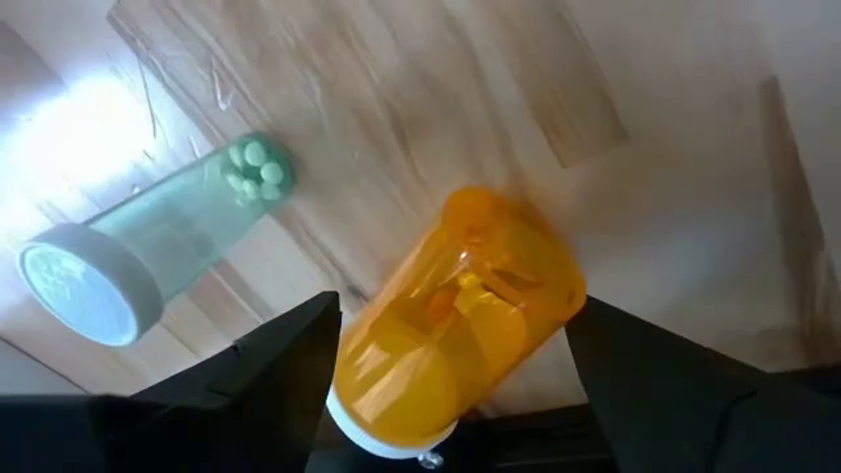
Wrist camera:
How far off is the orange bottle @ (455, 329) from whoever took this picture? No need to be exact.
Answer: 0.11 metres.
